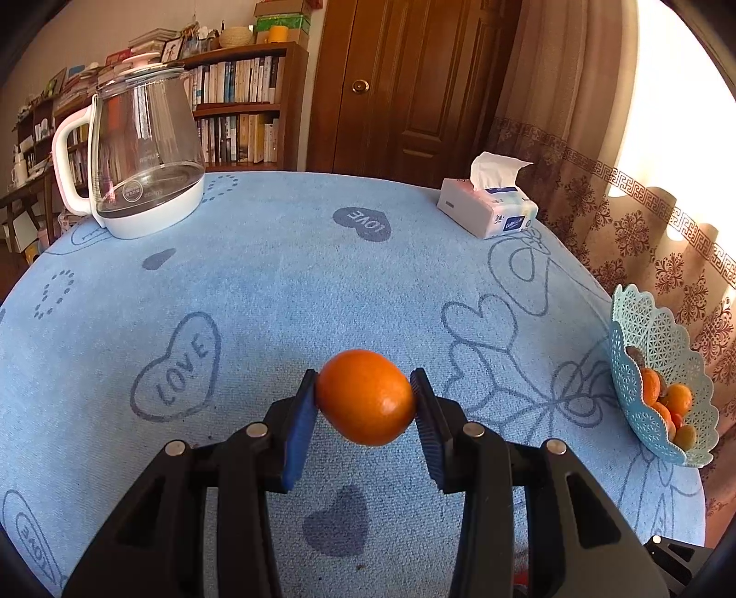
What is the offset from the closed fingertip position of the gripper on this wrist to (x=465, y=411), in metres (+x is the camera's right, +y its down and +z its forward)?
(0.060, 0.030, 0.022)

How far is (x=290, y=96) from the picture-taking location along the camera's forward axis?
2.795ft

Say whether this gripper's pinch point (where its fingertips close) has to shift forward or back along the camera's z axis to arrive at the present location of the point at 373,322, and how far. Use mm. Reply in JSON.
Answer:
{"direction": "forward", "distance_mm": 64}

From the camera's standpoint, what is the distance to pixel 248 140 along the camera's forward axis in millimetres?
948

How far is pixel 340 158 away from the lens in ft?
3.871

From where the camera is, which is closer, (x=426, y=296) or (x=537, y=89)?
(x=426, y=296)

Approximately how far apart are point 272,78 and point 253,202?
929 mm

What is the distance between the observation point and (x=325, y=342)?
0.579 ft

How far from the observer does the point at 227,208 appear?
28.4 cm

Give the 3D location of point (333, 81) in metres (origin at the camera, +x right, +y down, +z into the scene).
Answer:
(-0.137, -0.961, 0.941)

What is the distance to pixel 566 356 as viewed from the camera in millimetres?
196

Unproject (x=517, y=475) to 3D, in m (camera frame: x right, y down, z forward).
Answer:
(0.045, 0.050, 0.063)

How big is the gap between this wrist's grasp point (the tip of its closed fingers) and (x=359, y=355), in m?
0.028

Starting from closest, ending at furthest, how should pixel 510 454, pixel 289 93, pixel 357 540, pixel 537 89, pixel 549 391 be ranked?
pixel 510 454, pixel 357 540, pixel 549 391, pixel 537 89, pixel 289 93

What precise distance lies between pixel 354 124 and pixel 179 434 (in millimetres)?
1293

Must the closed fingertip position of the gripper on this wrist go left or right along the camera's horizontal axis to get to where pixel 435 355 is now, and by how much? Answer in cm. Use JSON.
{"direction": "right", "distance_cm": 4.7}

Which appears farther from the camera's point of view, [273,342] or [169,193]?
[169,193]

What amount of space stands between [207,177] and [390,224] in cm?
28.1

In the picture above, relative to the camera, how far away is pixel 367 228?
0.948 feet

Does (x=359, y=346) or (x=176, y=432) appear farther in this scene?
(x=359, y=346)

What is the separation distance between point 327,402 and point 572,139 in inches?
42.95

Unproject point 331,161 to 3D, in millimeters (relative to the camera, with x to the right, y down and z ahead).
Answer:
(-154, -662, 1190)

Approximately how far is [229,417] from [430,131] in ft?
4.325

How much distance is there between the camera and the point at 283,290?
20.3cm

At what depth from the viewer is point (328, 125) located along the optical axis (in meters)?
1.079

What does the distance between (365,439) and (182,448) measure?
66 mm

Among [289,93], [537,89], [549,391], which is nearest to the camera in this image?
[549,391]
